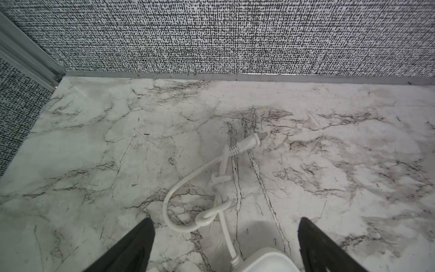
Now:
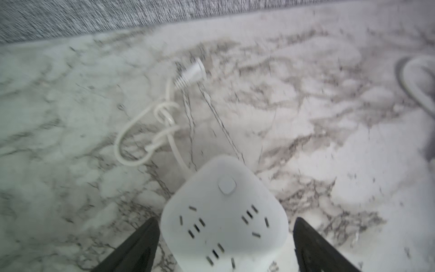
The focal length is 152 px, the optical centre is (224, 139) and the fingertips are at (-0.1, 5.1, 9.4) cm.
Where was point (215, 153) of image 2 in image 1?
[262, 239]
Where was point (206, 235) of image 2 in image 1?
out of view
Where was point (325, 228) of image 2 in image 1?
out of view
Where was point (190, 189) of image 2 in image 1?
out of view
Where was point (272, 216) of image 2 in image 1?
out of view
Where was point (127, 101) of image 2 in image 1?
[178, 156]
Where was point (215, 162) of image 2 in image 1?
[264, 260]
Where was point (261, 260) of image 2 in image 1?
out of view
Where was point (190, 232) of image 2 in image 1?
out of view
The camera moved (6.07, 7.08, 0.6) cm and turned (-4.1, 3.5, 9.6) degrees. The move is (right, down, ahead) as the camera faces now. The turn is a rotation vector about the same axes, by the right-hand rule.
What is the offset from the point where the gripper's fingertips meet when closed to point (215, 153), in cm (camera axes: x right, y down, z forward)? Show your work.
Same point in image 1: (262, 239)
Lens distortion: small, but non-square pixels can throw off triangulation
Depth by eye ≈ 18.9 cm
Right of the camera ≈ -1.0 cm
Down from the camera ≈ 1.6 cm
From the fingertips = (right, down, depth) - fingertips = (-1.0, 1.6, 18.9) - (-0.1, 5.1, 9.4) = (-0.9, -3.5, 9.5) cm
If I closed now, would that point be between the fingertips? no
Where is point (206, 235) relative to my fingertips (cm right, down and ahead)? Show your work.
Same point in image 1: out of view, so can't triangulate
Depth by eye ≈ 13.4 cm
Right of the camera ≈ -1.5 cm
Down from the camera ≈ 7.9 cm
From the fingertips = (right, down, depth) - fingertips = (-1.5, 7.9, 13.4) - (-0.1, 5.1, 9.4) = (-1.4, 2.8, 4.0) cm
If I closed now, would that point be between the fingertips? no
